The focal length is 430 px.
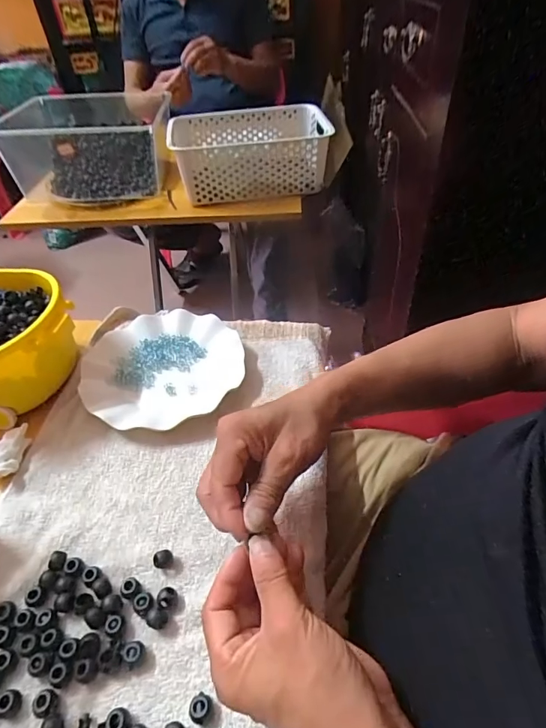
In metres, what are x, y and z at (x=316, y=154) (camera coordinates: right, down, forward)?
(0.083, -0.397, 0.809)

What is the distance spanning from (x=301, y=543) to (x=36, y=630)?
0.209m

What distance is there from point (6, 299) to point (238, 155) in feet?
1.628

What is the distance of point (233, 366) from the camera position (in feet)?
1.589

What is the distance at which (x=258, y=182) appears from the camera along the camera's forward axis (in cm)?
83.6

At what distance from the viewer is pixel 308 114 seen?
0.938 metres

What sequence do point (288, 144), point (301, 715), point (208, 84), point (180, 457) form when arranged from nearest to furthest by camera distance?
point (301, 715), point (180, 457), point (288, 144), point (208, 84)

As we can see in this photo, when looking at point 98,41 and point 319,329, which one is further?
point 98,41

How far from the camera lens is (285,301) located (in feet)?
4.401

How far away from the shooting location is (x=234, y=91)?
1.369m

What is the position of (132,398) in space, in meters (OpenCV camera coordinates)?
(-0.158, 0.038, 0.480)

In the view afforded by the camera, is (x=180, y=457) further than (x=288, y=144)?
No

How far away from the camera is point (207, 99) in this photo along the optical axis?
4.372ft

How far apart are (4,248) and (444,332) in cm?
192.4

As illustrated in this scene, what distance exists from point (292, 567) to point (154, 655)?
121 millimetres

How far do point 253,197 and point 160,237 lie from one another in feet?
1.545

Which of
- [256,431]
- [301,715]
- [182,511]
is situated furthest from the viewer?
[182,511]

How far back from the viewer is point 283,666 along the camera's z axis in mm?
233

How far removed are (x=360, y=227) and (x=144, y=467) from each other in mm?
1024

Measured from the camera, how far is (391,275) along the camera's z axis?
1381 mm

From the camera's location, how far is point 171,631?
0.319 m

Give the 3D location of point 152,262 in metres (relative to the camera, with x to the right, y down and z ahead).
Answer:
(-0.356, -0.301, 1.265)

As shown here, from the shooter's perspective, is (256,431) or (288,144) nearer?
(256,431)
